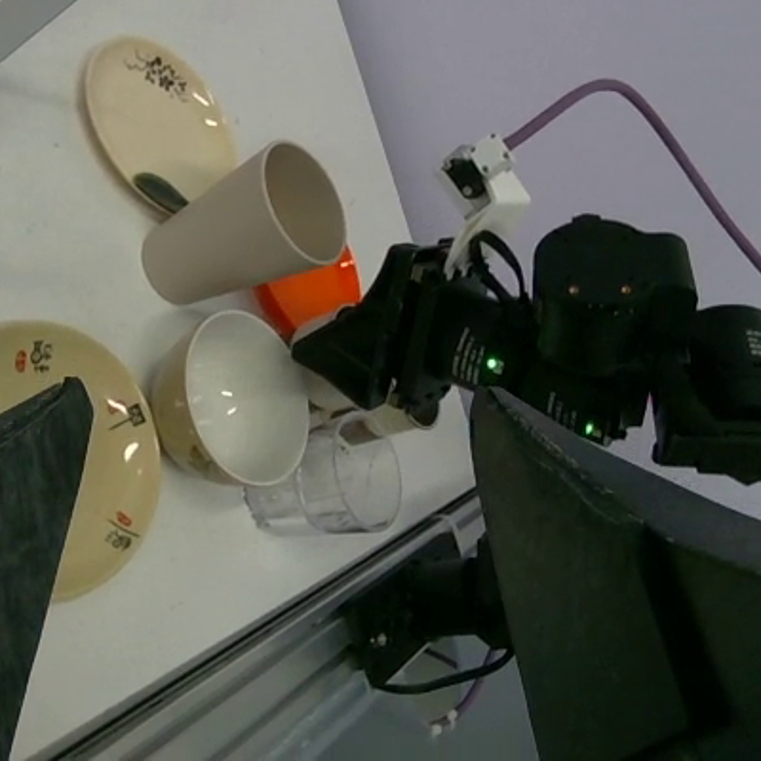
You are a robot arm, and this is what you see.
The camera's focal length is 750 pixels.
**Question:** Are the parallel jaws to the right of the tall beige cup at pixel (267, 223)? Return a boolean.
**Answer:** True

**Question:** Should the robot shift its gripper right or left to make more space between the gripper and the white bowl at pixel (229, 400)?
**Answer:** Right.

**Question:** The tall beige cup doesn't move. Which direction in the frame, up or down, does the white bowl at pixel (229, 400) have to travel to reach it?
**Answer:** Up.

